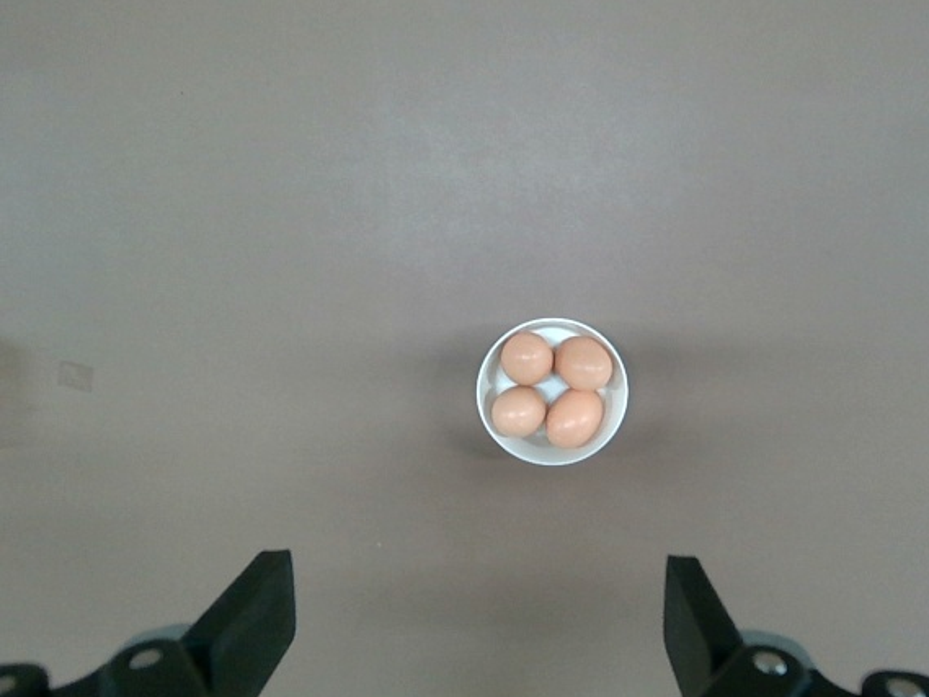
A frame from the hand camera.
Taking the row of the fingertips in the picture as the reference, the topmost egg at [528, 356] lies above it.
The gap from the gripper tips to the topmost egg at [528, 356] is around 0.331 m.
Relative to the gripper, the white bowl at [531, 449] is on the right.
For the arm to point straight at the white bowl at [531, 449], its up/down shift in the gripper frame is 0.072 m down.
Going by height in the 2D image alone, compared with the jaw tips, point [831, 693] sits lower.
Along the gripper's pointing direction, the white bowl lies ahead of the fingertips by 0.349 m.
